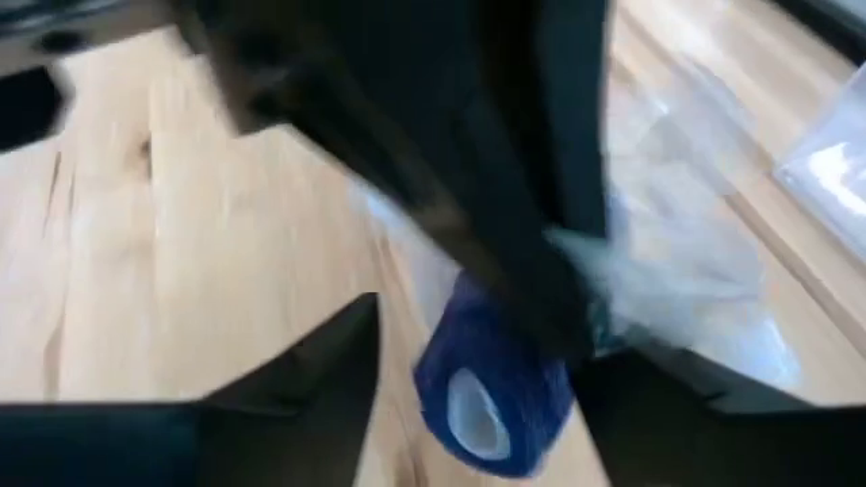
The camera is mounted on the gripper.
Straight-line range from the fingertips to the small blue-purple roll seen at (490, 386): 2.1 centimetres.
